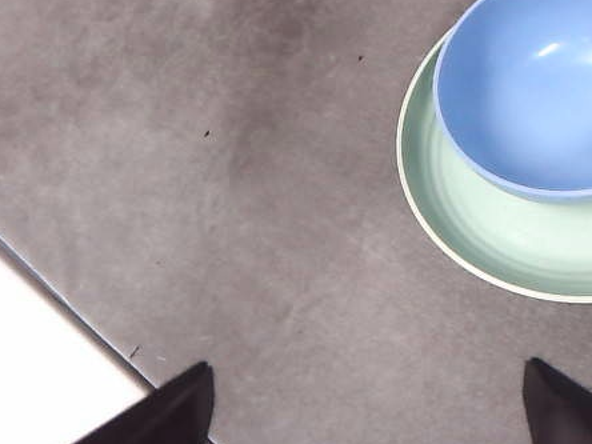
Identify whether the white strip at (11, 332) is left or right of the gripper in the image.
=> left
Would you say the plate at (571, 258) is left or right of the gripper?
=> right
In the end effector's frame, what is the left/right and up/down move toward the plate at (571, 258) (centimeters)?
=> right 11.1cm; down 5.9cm
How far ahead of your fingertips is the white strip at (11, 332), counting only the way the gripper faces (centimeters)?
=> about 26.9cm
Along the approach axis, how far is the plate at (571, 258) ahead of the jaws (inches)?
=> about 7.8in
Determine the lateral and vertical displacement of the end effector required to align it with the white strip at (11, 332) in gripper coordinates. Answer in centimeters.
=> left 25.2cm; down 14.6cm
